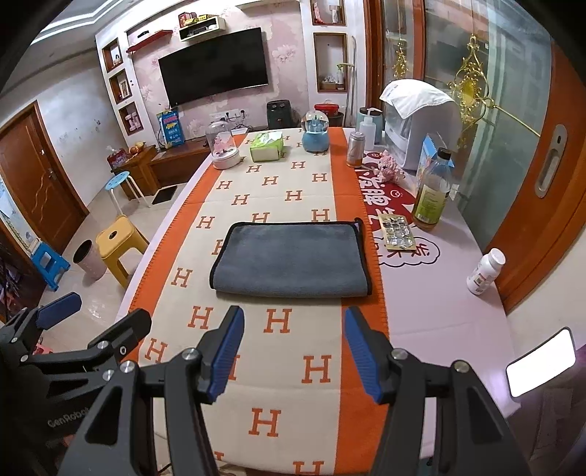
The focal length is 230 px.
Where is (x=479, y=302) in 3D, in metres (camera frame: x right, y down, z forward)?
(0.384, 0.106, 0.339)

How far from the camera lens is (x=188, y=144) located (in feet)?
6.679

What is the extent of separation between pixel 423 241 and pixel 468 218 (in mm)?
428

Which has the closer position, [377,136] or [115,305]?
[377,136]

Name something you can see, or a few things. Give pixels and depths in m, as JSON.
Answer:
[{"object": "oil bottle", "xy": [432, 194], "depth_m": 0.402}, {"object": "pill bottle", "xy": [485, 271], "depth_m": 0.308}]

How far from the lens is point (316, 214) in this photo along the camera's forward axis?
1.766ft

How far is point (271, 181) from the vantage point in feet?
2.130

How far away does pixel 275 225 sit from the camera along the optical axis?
1.669ft

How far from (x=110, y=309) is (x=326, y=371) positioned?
1.753 meters

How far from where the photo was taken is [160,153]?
2.062m

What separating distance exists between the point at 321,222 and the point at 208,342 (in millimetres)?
434

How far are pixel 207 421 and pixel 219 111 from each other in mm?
2486

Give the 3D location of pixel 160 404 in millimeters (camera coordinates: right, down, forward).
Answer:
(-233, 265, 270)

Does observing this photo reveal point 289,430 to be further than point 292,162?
No

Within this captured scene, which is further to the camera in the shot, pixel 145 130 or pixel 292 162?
pixel 145 130

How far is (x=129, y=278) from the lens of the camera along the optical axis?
4.595ft

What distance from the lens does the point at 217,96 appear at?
1.780 metres

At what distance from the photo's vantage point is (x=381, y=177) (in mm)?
608
